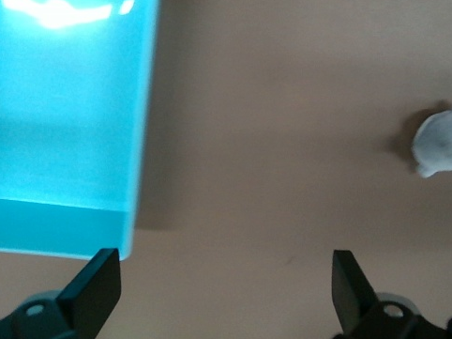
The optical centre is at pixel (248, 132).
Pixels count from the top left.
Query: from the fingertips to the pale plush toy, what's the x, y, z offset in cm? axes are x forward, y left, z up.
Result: (31.2, -27.7, 5.0)
